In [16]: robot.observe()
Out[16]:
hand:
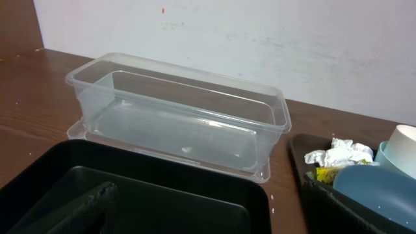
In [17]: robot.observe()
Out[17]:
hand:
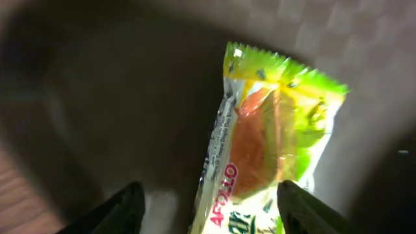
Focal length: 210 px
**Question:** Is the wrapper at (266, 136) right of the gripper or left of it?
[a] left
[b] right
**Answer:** b

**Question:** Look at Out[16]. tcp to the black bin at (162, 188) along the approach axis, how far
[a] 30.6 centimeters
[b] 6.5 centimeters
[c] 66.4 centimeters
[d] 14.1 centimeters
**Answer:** d

